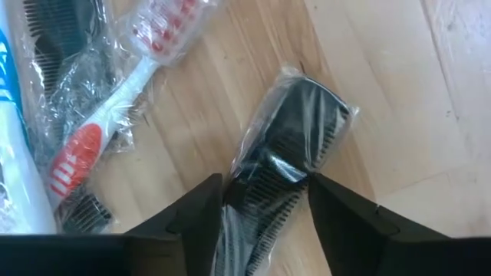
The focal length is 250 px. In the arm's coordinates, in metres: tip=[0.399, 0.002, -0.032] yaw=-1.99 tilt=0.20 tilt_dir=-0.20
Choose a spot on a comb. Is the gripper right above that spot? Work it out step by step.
Comb: at (294, 142)
Where the gripper would land: (270, 183)
Gap right in the picture ≈ 0.006 m
Gap up in the picture ≈ 0.023 m
Picture right, in the arm's axes = (cos(yaw), sin(yaw)) = (cos(-1.99), sin(-1.99)) = (-0.407, -0.913)
Picture up, in the arm's axes = (-sin(yaw), cos(yaw)) = (0.913, -0.407)
Move = gap right × picture right + gap up × picture up = 0.006 × (-0.407, -0.913) + 0.023 × (0.913, -0.407) = (0.019, -0.015) m
Goal = tip + move = (0.399, 0.002) + (0.019, -0.015) = (0.418, -0.013) m
Distance to move = √(0.019² + (-0.015)²) = 0.024 m
Lined up (within 0.02 m)? 0.024 ≥ 0.02, so no
